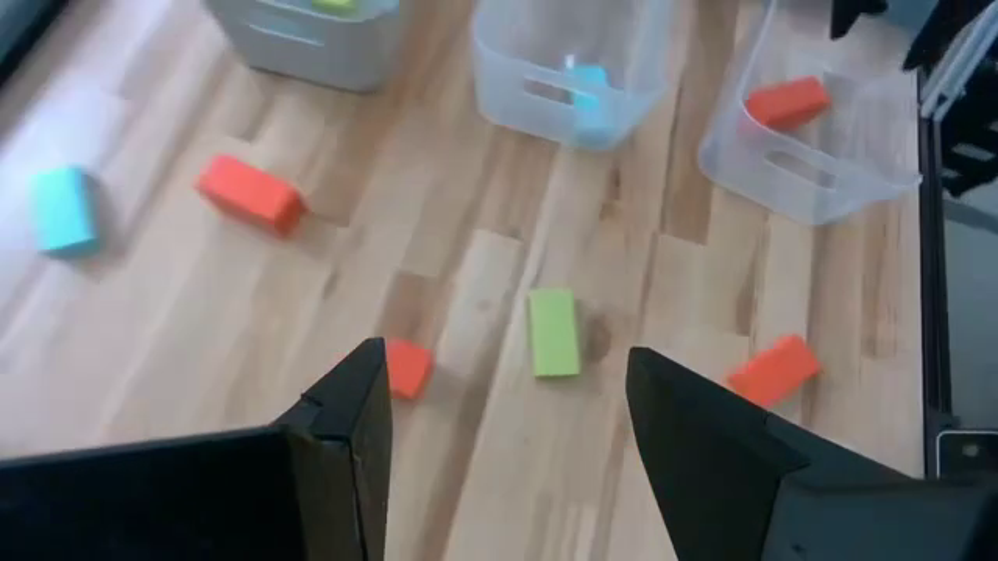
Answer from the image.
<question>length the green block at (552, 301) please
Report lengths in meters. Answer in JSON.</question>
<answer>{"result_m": 0.061}</answer>
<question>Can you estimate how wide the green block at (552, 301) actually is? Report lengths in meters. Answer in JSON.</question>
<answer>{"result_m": 0.031}</answer>
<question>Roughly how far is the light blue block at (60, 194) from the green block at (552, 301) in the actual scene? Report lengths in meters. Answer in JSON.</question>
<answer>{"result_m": 0.342}</answer>
